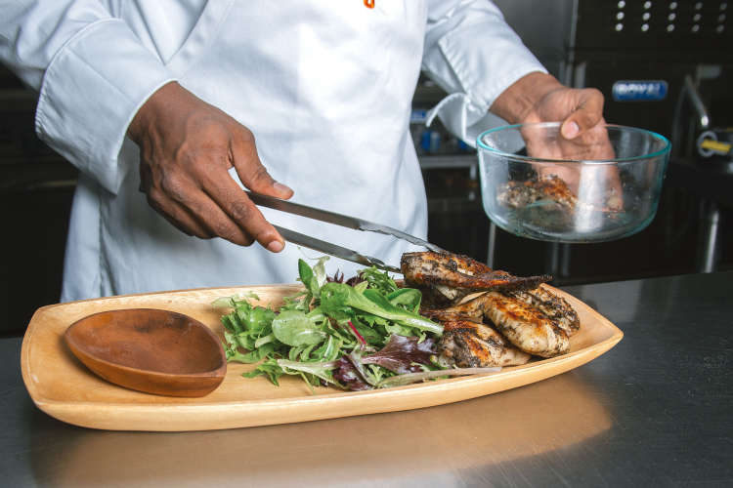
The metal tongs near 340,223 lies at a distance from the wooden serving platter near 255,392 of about 6.8 inches.
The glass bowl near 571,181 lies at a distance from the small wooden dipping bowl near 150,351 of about 17.6 inches.
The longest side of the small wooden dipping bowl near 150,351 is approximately 5.3 inches.
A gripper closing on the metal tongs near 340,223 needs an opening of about 1.5 inches.
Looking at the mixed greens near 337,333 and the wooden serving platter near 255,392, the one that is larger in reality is the wooden serving platter.
